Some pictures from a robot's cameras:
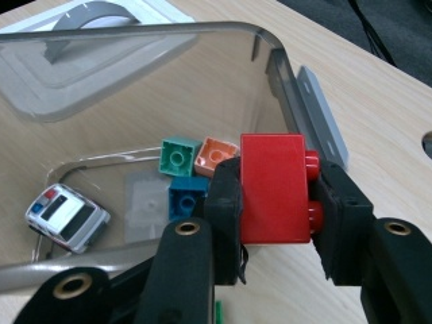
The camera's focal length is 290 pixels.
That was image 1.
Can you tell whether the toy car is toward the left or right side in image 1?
Left.

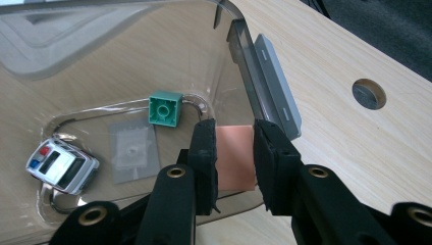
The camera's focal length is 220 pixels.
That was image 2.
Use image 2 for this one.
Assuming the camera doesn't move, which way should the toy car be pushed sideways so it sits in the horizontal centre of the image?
Right.

